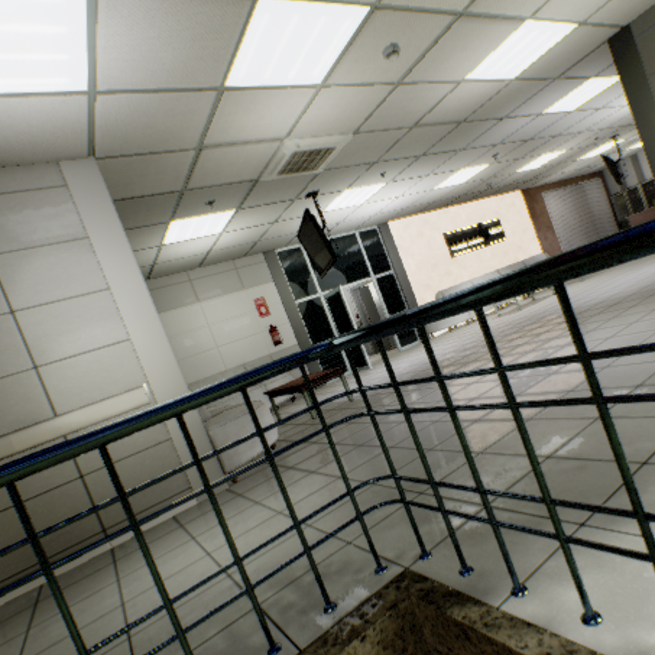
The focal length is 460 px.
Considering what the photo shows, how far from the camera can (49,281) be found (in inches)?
167

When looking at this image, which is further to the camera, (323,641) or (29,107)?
(29,107)

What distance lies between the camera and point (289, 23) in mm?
3617

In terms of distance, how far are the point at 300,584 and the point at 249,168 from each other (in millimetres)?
5033

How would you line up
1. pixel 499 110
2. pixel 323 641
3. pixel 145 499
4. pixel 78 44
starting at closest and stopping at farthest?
1. pixel 323 641
2. pixel 78 44
3. pixel 145 499
4. pixel 499 110

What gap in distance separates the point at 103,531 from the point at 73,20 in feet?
12.1

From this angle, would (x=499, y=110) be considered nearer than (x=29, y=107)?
No

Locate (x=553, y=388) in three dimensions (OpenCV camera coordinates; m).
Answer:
(1.77, 0.48, 3.44)

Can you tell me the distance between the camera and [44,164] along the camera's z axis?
14.4 feet

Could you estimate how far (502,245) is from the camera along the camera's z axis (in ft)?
46.2

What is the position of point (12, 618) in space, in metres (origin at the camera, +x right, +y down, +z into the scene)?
(-2.08, 1.95, 3.24)

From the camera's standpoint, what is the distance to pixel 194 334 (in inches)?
380

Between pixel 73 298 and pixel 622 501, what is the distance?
432 centimetres

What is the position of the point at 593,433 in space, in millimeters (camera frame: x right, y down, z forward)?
(1446, 573, 2347)

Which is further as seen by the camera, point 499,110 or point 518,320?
point 518,320

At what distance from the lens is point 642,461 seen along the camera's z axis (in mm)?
1860

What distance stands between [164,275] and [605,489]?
9.04 m

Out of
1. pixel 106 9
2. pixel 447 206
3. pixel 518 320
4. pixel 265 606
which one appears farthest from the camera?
pixel 447 206

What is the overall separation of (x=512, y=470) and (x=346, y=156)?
17.8 feet

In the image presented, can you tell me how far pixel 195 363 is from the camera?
377 inches

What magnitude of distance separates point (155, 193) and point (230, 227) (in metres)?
2.33

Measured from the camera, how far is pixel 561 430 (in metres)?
2.56

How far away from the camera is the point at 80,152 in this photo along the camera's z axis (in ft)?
14.4
